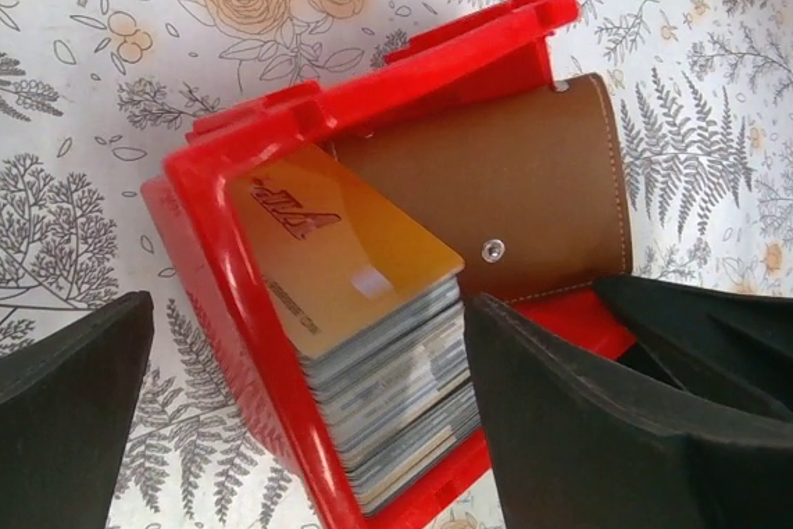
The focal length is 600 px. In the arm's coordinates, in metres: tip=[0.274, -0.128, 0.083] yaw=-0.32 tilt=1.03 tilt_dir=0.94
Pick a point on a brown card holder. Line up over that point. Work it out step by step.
Brown card holder: at (520, 175)
Where the gripper would land: (309, 305)
Offset right in the image ≈ 0.097 m
Offset up in the image ≈ 0.046 m
Image right, in the arm's axes = (cos(yaw), sin(yaw)) = (cos(-0.32), sin(-0.32)) = (0.949, -0.315)
Image up, in the arm's axes = (-sin(yaw), cos(yaw)) = (0.315, 0.949)
Move = offset right * image right + offset up * image up = 0.097 * (0.949, -0.315) + 0.046 * (0.315, 0.949) = (0.107, 0.013) m
Target = tip + move = (0.274, -0.128) + (0.107, 0.013) = (0.381, -0.115) m
Distance to move = sqrt(0.107^2 + 0.013^2) = 0.108 m
Lined up before the move (within 0.02 m)? 0.108 >= 0.02, so no
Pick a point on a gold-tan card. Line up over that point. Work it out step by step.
Gold-tan card: at (345, 245)
Where the gripper would land: (309, 305)
Offset right in the image ≈ 0.016 m
Offset up in the image ≈ 0.017 m
Image right, in the arm's axes = (cos(yaw), sin(yaw)) = (cos(-0.32), sin(-0.32)) = (0.949, -0.315)
Image up, in the arm's axes = (-sin(yaw), cos(yaw)) = (0.315, 0.949)
Move = offset right * image right + offset up * image up = 0.016 * (0.949, -0.315) + 0.017 * (0.315, 0.949) = (0.021, 0.011) m
Target = tip + move = (0.274, -0.128) + (0.021, 0.011) = (0.295, -0.117) m
Distance to move = sqrt(0.021^2 + 0.011^2) = 0.024 m
Lined up before the move (within 0.02 m)? 0.024 >= 0.02, so no
